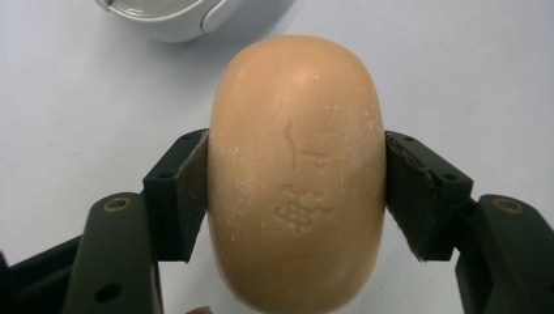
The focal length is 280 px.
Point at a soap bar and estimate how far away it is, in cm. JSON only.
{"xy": [297, 165], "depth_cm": 7.5}
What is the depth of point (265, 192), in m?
0.075
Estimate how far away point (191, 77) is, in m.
0.184
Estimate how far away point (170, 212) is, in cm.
7.2
